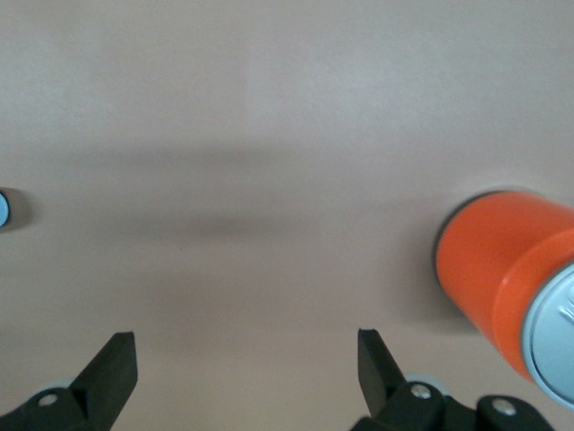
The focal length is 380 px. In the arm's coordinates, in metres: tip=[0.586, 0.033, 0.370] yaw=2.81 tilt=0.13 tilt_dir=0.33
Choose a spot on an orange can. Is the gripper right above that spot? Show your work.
Orange can: at (509, 248)
Going straight down, the gripper lands at: (290, 189)
Gap right in the image: about 0.227 m
Gap up in the image: about -0.034 m
Image right, in the arm's axes = (cos(yaw), sin(yaw)) = (cos(2.81), sin(2.81)) = (-0.946, 0.326)
Image up, in the arm's axes = (-sin(yaw), cos(yaw)) = (-0.326, -0.946)
Move = gap right * image right + gap up * image up = 0.227 * (-0.946, 0.326) + (-0.034) * (-0.326, -0.946) = (-0.204, 0.106) m
New position = tip + move = (0.586, 0.033) + (-0.204, 0.106) = (0.382, 0.139) m
Distance to move = sqrt((-0.204)^2 + 0.106^2) = 0.230 m
Lined up (within 0.02 m)? 0.230 >= 0.02, so no
